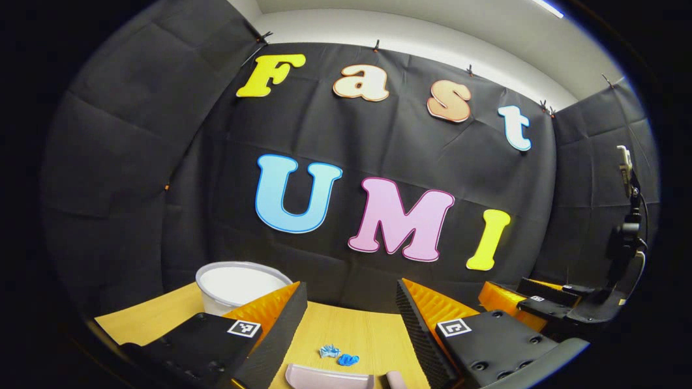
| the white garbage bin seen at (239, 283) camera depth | 37.9 cm |
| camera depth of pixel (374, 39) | 74.2 cm |
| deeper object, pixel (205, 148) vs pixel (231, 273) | pixel (205, 148) |
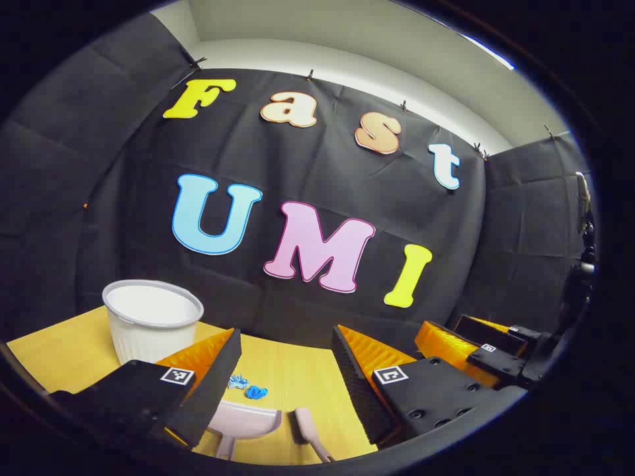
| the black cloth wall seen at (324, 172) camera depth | 67.3 cm |
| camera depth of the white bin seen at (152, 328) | 22.0 cm |
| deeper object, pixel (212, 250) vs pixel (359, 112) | pixel (359, 112) |
